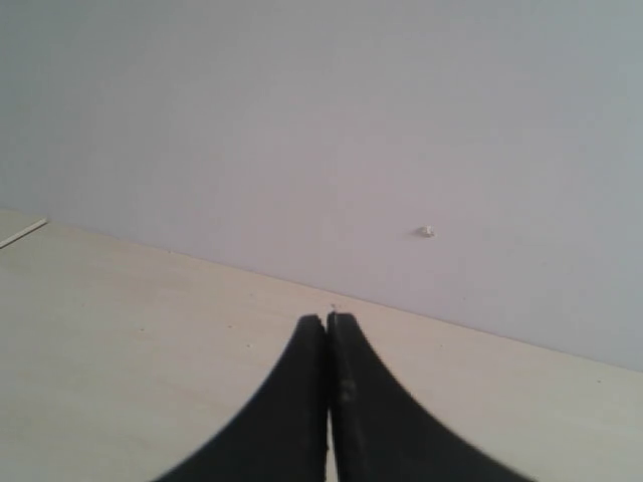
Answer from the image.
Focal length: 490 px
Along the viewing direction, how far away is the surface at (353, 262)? 697 millimeters.
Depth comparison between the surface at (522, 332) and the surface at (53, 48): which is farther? The surface at (522, 332).
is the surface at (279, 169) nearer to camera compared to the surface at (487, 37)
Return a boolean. False
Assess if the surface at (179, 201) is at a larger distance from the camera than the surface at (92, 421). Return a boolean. True
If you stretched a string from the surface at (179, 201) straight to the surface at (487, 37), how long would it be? 442 millimeters.
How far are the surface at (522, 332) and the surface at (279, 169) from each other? 418 millimeters.
